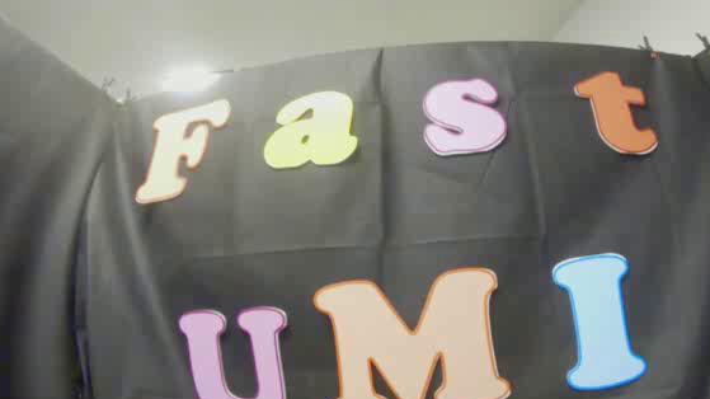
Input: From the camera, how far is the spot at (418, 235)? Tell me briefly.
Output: I'd say 0.827 m.
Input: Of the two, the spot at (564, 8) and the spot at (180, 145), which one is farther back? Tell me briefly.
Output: The spot at (564, 8) is farther.
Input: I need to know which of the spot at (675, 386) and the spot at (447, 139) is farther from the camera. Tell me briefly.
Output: It would be the spot at (447, 139).
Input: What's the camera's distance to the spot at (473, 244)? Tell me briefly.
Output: Close to 0.798 m.
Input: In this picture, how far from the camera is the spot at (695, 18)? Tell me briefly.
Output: That's 0.959 m.
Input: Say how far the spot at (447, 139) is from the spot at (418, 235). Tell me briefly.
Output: About 0.274 m, straight-line.
